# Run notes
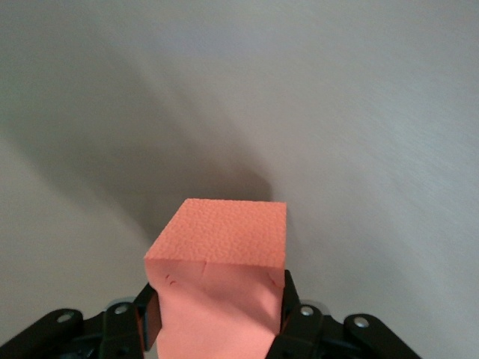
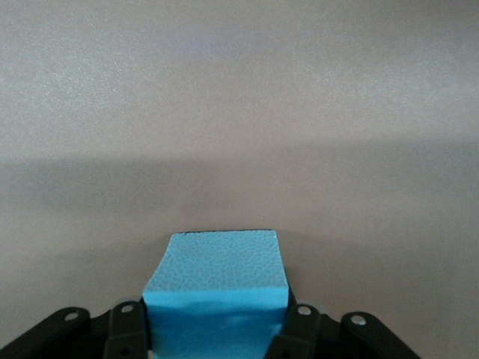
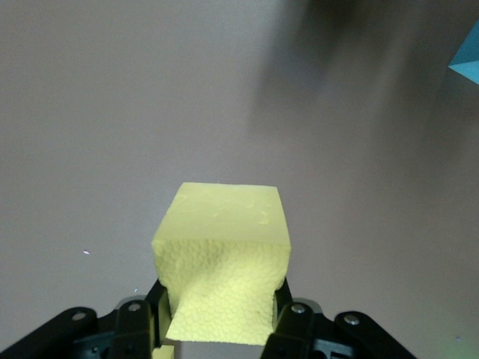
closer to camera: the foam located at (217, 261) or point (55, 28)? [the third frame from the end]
Between the foam located at (217, 261) and point (55, 28), the one that comes first in depth is the foam located at (217, 261).
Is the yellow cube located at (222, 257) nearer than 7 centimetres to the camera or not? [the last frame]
nope
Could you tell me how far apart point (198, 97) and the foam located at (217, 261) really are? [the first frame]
The real-world distance between point (198, 97) and the foam located at (217, 261) is approximately 9.6 centimetres.
